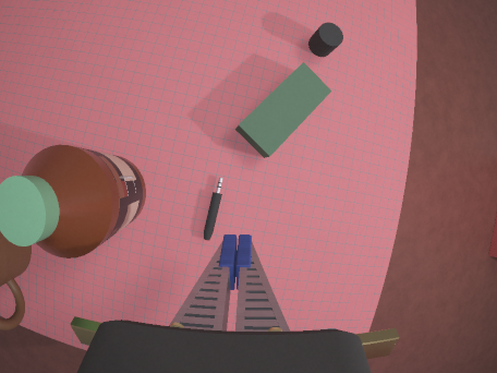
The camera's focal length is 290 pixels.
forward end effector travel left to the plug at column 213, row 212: 8 cm
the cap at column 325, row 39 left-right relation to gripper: Right
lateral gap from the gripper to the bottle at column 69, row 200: 8 cm left
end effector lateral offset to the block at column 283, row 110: 3 cm right
